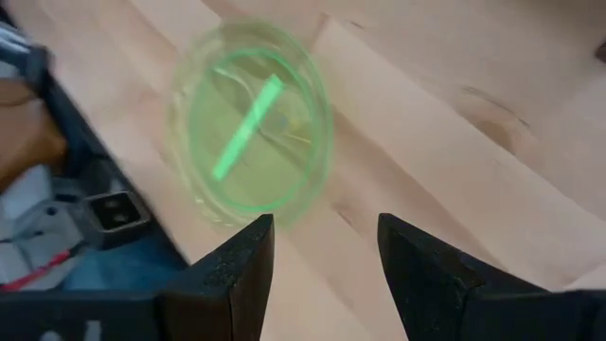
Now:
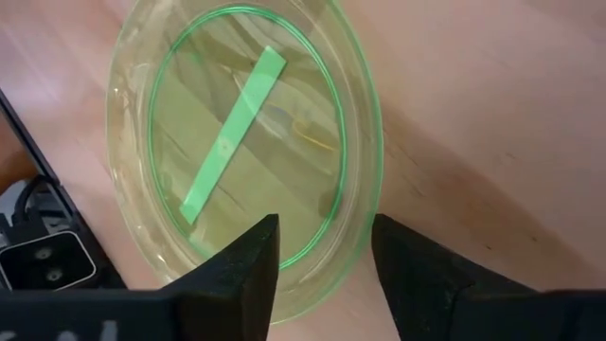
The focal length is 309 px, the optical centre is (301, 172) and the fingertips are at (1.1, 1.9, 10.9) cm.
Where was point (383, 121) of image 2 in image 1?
[333, 124]
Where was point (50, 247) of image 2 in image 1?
[114, 200]
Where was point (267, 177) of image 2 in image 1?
[271, 151]
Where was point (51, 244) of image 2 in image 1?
[114, 199]
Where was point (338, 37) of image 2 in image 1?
[312, 74]
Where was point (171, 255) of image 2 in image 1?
[206, 199]
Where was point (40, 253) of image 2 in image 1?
[107, 203]
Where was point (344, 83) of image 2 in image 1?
[315, 100]
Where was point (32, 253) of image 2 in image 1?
[104, 203]
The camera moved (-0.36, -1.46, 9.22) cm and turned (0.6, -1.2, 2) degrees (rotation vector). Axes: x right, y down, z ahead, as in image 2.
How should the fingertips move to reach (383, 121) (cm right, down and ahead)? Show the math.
In image 1: (333, 124)
Lens distortion: small
With the camera's turn undone = (333, 124) rotated by (-0.6, 1.2, -2) degrees = (338, 126)
Parallax in x = 338 - 383 = -45 px
Pixels from centre = 338 - 301 = 37 px
Depth = (focal length · move right - pixels from centre · move ahead) / parallax = (309 · (-0.36) - 37 · 9.22) / (-45) = (-111.24 - 341.14) / (-45) = -452.38 / (-45) = 10.1 cm
Right of the camera = (x - centre x) · depth / focal length = (383 - 301) · 10.1 / 309 = 2.7 cm
Down from the camera = (y - centre y) · depth / focal length = (121 - 172) · 10.1 / 309 = -1.7 cm
From the fingertips = (right, down, depth) - fingertips = (2.7, -1.7, 10.1) - (1.1, 1.9, 10.9) = (1.6, -3.6, -0.8) cm
Between the fingers? no
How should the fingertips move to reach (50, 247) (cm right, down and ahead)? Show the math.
In image 1: (114, 200)
Lens distortion: small
With the camera's turn undone = (114, 200) rotated by (-0.6, 1.2, -2) degrees = (124, 209)
Parallax in x = 124 - 50 = 74 px
Pixels from centre = 124 - 301 = -177 px
Depth = (focal length · move right - pixels from centre · move ahead) / parallax = (309 · (-0.36) - (-177) · 9.22) / 74 = (-111.24 - (-1631.94)) / 74 = 1520.7 / 74 = 20.6 cm
Right of the camera ≈ -16.9 cm
Down from the camera ≈ 5.0 cm
From the fingertips = (right, down, depth) - fingertips = (-16.9, 5.0, 20.6) - (1.1, 1.9, 10.9) = (-18.0, 3.1, 9.7) cm
Between the fingers? no
